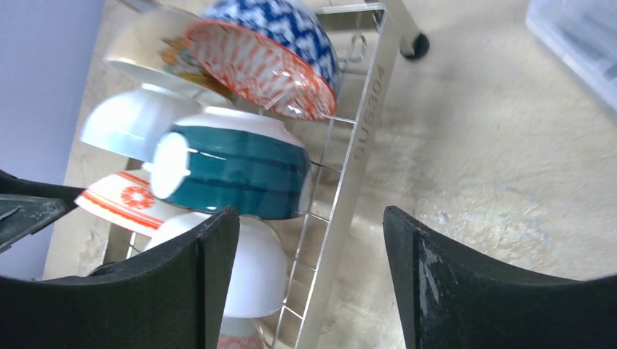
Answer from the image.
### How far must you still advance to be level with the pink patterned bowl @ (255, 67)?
About 14.2cm along the axis.

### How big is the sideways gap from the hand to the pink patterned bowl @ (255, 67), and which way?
Maybe 4.4cm left.

